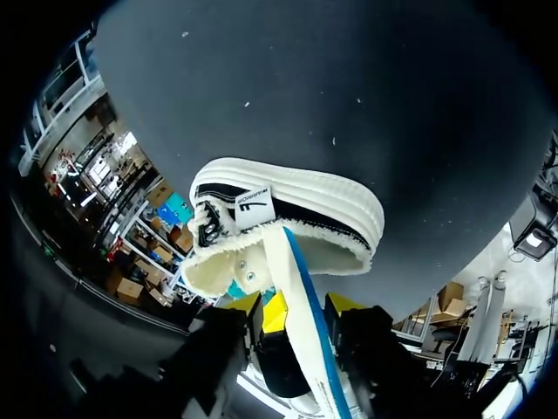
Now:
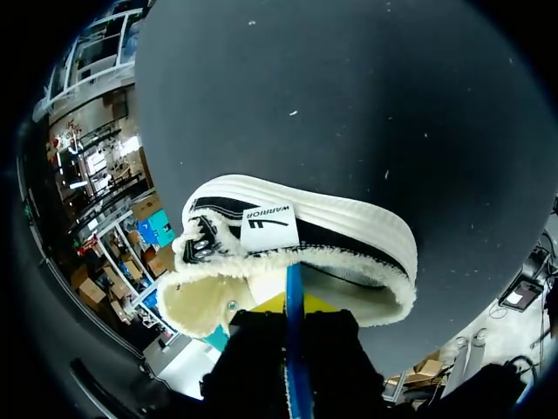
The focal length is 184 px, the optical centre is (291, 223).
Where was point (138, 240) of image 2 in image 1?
[161, 224]
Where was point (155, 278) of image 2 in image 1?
[185, 254]
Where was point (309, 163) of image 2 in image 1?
[274, 139]
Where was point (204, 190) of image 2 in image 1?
[202, 177]
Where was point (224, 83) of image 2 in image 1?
[186, 86]
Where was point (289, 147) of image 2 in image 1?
[255, 129]
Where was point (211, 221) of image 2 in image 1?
[214, 206]
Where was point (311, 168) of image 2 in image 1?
[278, 143]
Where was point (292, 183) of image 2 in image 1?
[267, 156]
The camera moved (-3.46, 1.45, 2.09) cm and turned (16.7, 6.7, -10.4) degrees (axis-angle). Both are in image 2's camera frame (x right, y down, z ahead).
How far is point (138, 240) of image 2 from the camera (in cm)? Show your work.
Match in image 1: (161, 224)
Lens distortion: too large to triangulate
Estimated depth ~ 188.9 cm
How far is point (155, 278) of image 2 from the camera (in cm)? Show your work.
Match in image 1: (185, 254)
Lens distortion: too large to triangulate
Estimated depth ~ 223.3 cm
